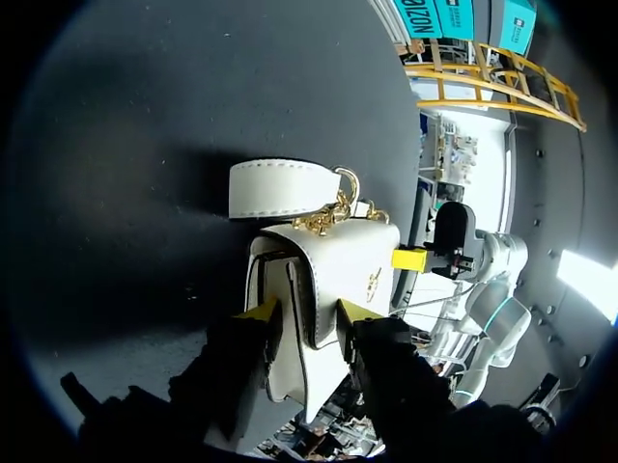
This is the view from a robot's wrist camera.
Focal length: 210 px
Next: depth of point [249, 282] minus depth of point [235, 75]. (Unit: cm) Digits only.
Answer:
3.5
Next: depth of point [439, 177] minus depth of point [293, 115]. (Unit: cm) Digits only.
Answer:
356.1
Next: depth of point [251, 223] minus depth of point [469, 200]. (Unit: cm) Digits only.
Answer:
-332.9
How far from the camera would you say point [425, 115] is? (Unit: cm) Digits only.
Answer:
300.4
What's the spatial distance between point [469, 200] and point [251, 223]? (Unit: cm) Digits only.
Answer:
493.5
